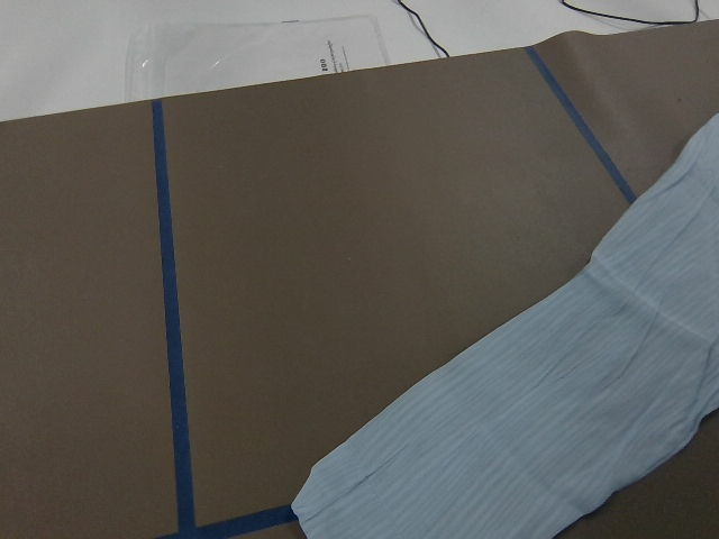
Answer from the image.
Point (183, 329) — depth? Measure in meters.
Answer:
Around 0.383 meters.
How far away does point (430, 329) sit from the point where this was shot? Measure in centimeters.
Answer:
38.9 centimeters.
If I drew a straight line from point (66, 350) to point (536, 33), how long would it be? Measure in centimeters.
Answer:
Around 73.6 centimeters.
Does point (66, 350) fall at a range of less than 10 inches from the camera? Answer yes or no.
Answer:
No.
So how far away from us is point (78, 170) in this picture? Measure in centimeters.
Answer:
Point (78, 170) sits about 46.0 centimeters away.
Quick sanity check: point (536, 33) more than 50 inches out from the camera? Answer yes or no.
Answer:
No.
